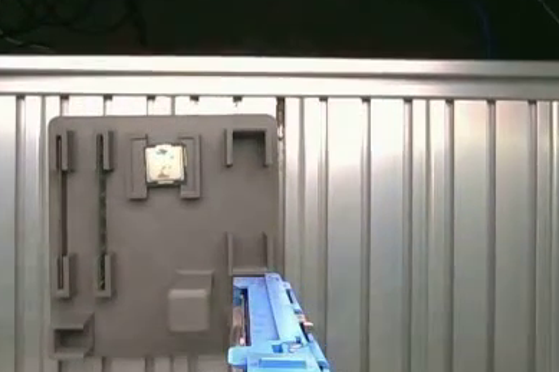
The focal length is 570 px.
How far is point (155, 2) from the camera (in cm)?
135.1
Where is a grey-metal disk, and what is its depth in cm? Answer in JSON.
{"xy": [165, 164], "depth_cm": 50.4}
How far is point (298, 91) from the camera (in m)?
0.53
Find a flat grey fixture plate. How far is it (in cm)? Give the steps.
Position in the image: (160, 239)
Edges: (160, 117), (163, 356)
Apparent span = √((163 - 160)² + (356 - 117)²) = 239 px
True span ≈ 21.8 cm
Distance = focal length · true span / apparent span = 570 · 21.8 / 239 = 52.0 cm
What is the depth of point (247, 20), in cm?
135.5
